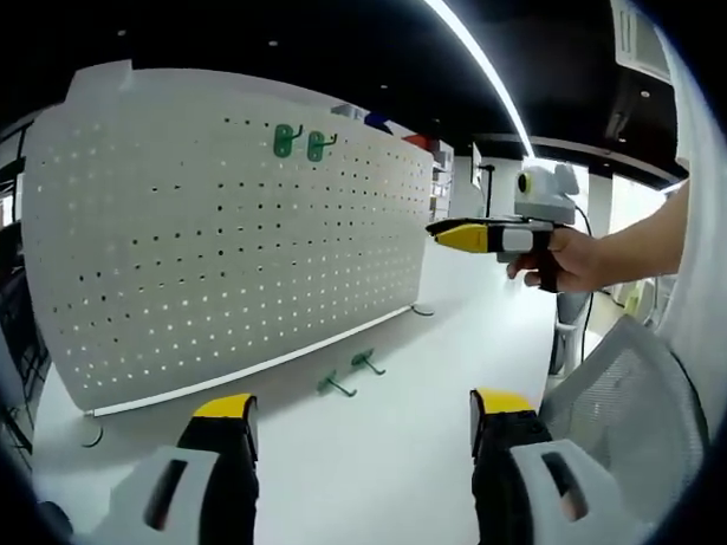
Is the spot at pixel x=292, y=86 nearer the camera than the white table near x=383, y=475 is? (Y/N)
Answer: N
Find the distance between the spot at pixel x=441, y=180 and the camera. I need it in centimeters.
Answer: about 442.3 centimeters
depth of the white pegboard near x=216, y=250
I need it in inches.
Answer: about 9.9 inches
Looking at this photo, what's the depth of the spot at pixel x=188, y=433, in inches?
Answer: about 2.2 inches
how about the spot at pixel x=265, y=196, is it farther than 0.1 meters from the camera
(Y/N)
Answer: Y
